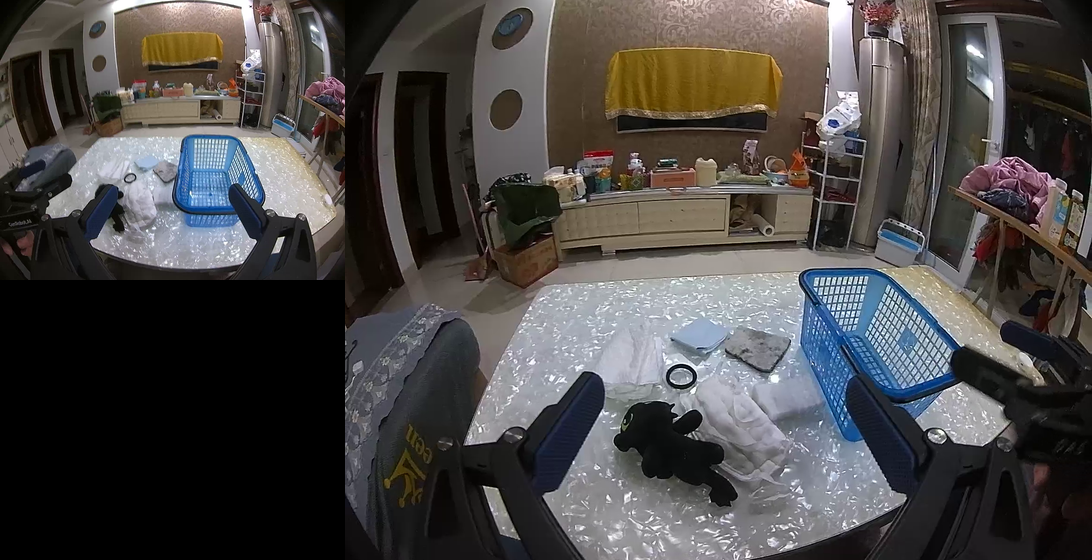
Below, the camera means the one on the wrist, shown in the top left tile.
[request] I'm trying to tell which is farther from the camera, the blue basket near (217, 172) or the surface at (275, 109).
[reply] The surface at (275, 109)
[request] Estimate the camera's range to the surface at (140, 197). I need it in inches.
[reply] 14 in
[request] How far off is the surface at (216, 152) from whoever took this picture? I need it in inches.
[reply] 16 in
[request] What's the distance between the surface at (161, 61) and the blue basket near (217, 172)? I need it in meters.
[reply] 1.76 m
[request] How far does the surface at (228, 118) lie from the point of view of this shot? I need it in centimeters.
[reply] 171 cm
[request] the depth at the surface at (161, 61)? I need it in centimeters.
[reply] 159 cm
